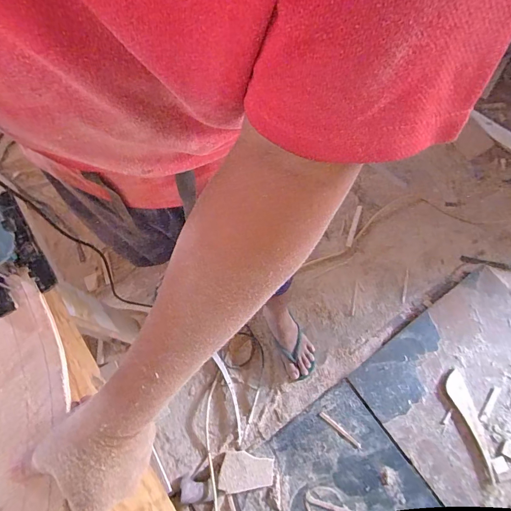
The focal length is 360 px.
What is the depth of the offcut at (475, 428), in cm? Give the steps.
Edges: (449, 372), (496, 482)
Physical size ≈ 34.8 cm
Size in pixels = √((496 − 449)² + (482 − 372)²) = 120 px
Depth = focal length × physical size ÷ size in pixels = 360 × 34.8 ÷ 120 = 104.4 cm
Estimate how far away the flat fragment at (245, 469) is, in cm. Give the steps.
Edges: (218, 473), (274, 473)
Physical size ≈ 15.8 cm
Size in pixels = 274 − 218 = 56 px
Depth = focal length × physical size ÷ size in pixels = 360 × 15.8 ÷ 56 = 101.6 cm
